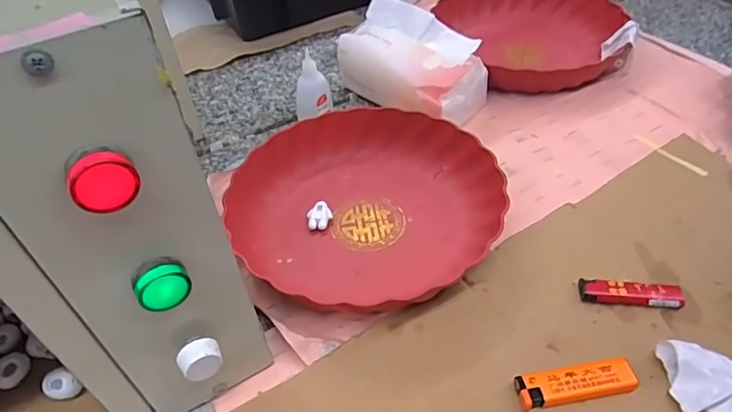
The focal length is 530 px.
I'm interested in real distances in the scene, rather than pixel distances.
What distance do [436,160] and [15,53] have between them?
0.41 meters

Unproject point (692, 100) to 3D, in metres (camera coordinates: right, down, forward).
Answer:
(0.370, -0.120, 0.596)

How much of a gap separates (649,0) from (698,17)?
0.258 ft

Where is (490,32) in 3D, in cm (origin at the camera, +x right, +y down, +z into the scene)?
(18.7, -26.1, 79.0)

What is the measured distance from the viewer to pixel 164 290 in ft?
0.91

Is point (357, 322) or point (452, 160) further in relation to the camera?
point (452, 160)

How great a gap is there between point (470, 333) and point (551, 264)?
0.10 m

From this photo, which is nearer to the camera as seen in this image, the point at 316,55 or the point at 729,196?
the point at 729,196

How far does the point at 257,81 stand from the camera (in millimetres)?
704

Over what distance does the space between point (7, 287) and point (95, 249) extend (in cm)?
4.1

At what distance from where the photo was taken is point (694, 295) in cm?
42.1

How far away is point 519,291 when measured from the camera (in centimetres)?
43.0

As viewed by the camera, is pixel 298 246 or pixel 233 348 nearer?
pixel 233 348

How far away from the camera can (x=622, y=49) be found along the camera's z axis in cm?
61.9

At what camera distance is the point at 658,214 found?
0.48 meters

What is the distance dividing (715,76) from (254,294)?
23.32 inches

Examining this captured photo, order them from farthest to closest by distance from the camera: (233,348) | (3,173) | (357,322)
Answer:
(357,322) > (233,348) > (3,173)

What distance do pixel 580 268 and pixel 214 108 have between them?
0.47 m

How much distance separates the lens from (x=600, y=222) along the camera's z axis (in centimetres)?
47.7

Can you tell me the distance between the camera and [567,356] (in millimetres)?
386

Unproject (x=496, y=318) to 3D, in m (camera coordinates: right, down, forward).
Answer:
(0.103, 0.089, 0.414)

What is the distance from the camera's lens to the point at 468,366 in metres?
0.39

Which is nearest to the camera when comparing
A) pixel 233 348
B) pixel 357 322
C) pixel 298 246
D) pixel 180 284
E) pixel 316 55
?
pixel 180 284
